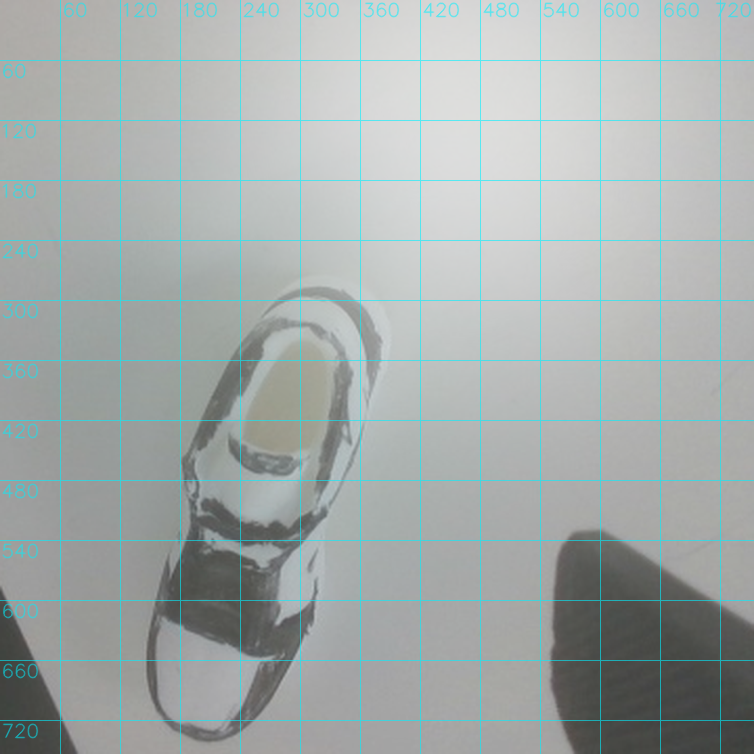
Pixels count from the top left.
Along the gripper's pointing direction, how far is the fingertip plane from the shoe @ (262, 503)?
13.7 cm

